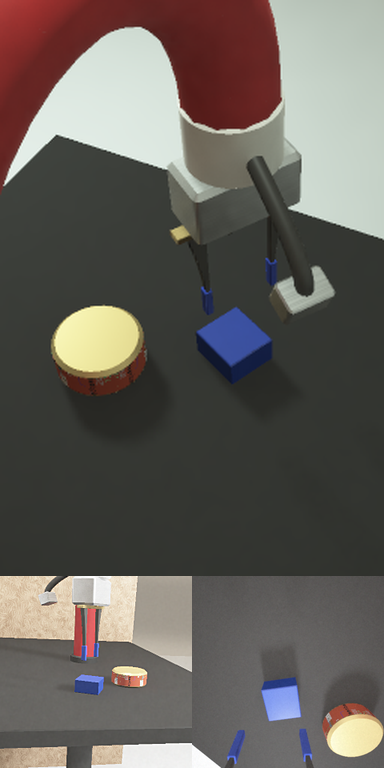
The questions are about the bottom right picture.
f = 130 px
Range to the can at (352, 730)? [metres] ~0.189 m
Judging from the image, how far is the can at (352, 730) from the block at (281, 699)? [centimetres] ~11.3 cm
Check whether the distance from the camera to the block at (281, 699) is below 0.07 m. Nope
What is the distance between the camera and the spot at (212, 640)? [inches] ~6.8 in
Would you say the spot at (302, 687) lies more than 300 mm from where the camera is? Nope
